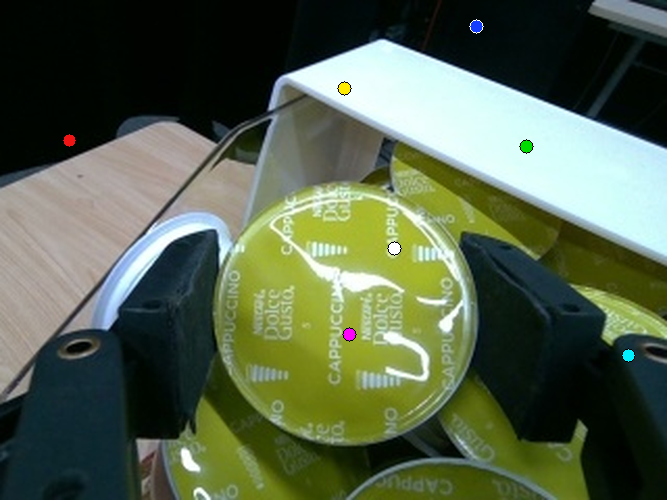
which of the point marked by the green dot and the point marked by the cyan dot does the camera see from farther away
the point marked by the green dot
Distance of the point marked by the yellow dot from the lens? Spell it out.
fourteen centimetres
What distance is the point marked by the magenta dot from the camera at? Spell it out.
eight centimetres
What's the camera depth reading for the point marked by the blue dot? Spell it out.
one hundred fifty-two centimetres
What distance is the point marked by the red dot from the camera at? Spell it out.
one hundred twenty-eight centimetres
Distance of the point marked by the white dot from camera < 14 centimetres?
yes
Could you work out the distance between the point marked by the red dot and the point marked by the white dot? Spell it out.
one hundred forty-seven centimetres
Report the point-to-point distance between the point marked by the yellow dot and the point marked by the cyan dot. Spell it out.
ten centimetres
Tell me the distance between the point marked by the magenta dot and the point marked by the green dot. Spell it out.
nine centimetres
